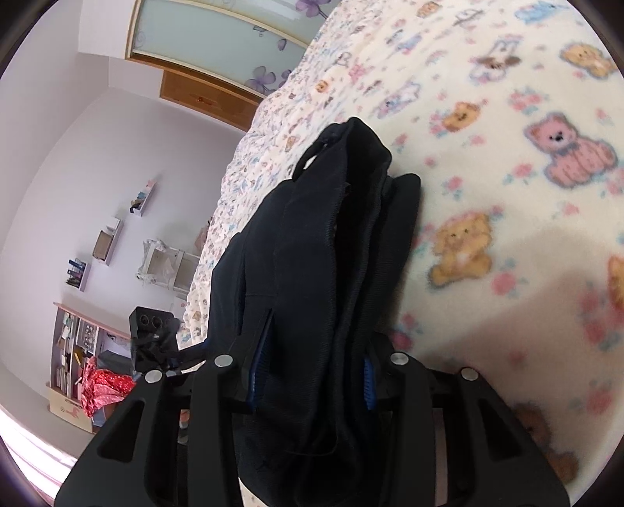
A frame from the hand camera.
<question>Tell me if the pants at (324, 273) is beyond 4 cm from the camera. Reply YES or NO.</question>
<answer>YES.</answer>
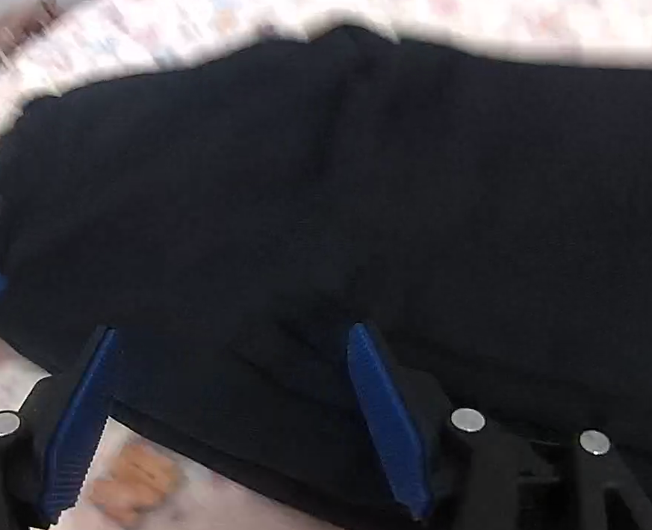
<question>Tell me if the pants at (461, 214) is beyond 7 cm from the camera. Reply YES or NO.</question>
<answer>YES.</answer>
